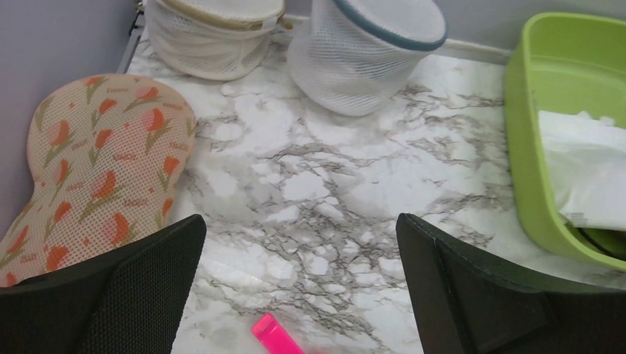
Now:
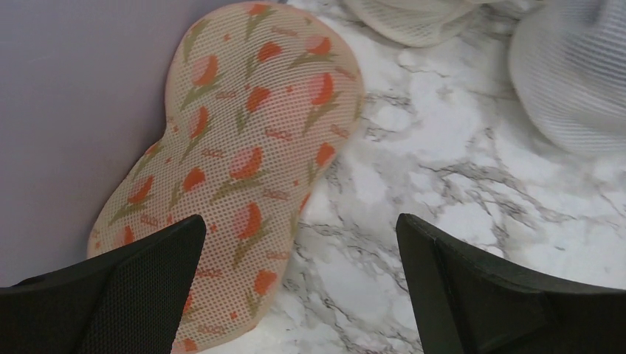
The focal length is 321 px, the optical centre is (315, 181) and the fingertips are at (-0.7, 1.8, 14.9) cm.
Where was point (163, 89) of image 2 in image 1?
[25, 157]
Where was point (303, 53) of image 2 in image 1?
[134, 100]
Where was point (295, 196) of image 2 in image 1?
[154, 200]
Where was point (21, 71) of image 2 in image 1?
out of view
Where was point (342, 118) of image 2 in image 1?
[177, 136]
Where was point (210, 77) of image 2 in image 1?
[65, 136]
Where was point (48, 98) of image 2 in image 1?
out of view
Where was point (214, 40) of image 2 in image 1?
[61, 109]
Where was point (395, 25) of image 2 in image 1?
[207, 68]
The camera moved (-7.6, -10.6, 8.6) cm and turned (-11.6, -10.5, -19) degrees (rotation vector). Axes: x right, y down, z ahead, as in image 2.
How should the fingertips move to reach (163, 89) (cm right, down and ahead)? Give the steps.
In image 1: (25, 157)
Lens distortion: small
With the camera's turn undone = (25, 157) rotated by (11.6, 10.5, 19) degrees = (134, 19)
Disparity in y = 19 - 89 = -70 px
Pixels from centre = 19 - 181 = -162 px
Depth = (focal length * move down - pixels from centre * move ahead) / disparity = (321 * (-10.6) - (-162) * 8.6) / (-70) = (-3402.6 - (-1393.2)) / (-70) = -2009.4 / (-70) = 28.7 cm
Right of the camera ≈ -13.8 cm
Down from the camera ≈ -8.3 cm
Offset = (right, down, depth) - fingertips = (-13.8, -8.3, 28.7) - (-0.7, 1.8, 14.9) = (-13.1, -10.1, 13.8) cm
Would the fingertips close on that exact spot? no
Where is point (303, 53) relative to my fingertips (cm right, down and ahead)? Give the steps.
In image 1: (134, 100)
Lens distortion: small
With the camera's turn undone = (134, 100) rotated by (11.6, 10.5, 19) degrees = (238, -11)
Disparity in x = 238 - 303 = -65 px
Pixels from centre = 238 - 315 = -77 px
Depth = (focal length * move right - pixels from centre * move ahead) / disparity = (321 * (-7.6) - (-77) * 8.6) / (-65) = (-2439.6 - (-662.2)) / (-65) = -1777.4 / (-65) = 27.3 cm
Right of the camera = (x - centre x) * depth / focal length = (303 - 315) * 27.3 / 321 = -1.0 cm
Down from the camera = (y - centre y) * depth / focal length = (53 - 181) * 27.3 / 321 = -10.9 cm
Offset = (right, down, depth) - fingertips = (-1.0, -10.9, 27.3) - (-0.7, 1.8, 14.9) = (-0.3, -12.7, 12.4) cm
Would the fingertips close on that exact spot? no
